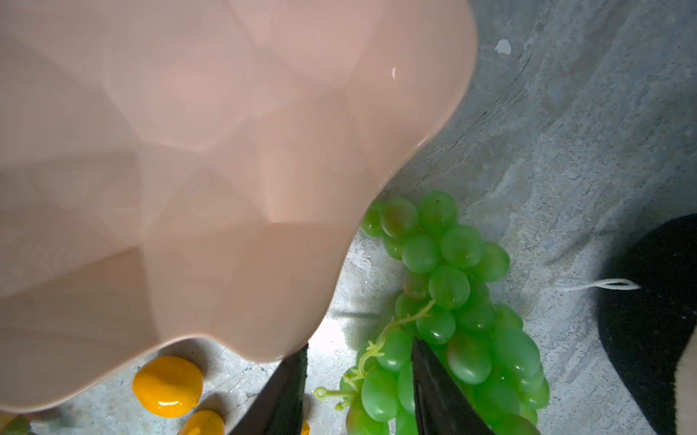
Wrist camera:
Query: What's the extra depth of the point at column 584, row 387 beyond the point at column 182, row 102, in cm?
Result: 4.7 cm
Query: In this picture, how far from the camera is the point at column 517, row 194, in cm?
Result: 14.5 cm
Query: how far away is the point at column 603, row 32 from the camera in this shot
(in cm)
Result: 13.4 cm
